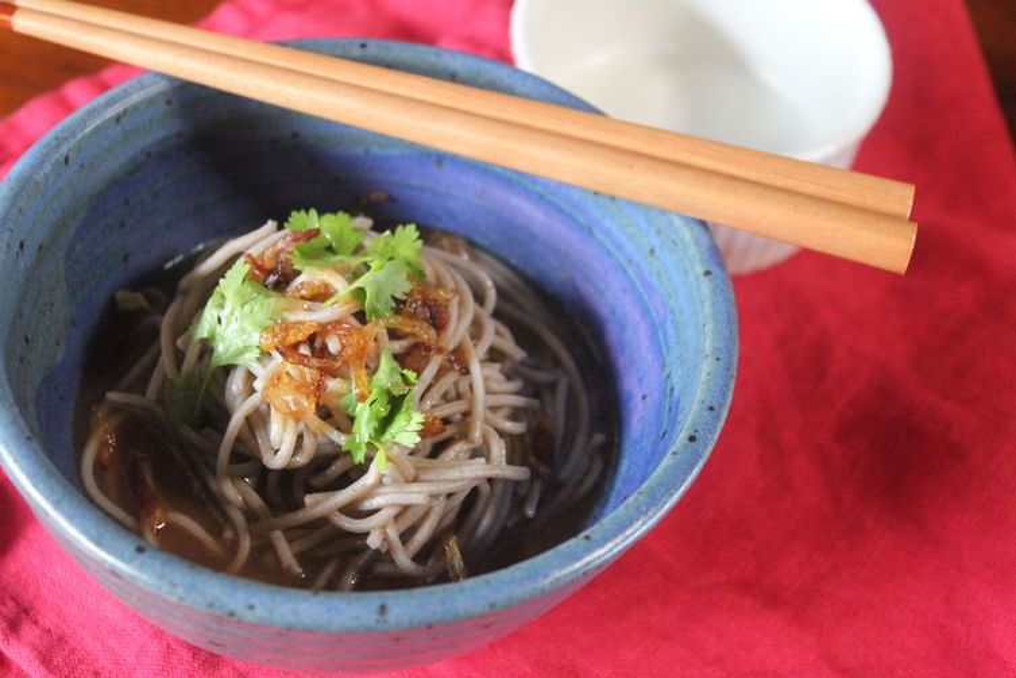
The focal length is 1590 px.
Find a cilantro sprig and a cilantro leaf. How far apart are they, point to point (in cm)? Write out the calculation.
Cilantro sprig: pixel (363, 258), depth ~ 31.8 cm
Cilantro leaf: pixel (385, 412), depth ~ 30.0 cm
Offset across the image ~ 3.0 cm
Depth offset = 31.8 - 30.0 = 1.8 cm
Total distance = sqrt(offset across the image**2 + depth offset**2) = sqrt(3.0**2 + 1.8**2) = 3.5 cm
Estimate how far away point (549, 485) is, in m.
0.324
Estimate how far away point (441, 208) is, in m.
0.354
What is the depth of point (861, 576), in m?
0.339
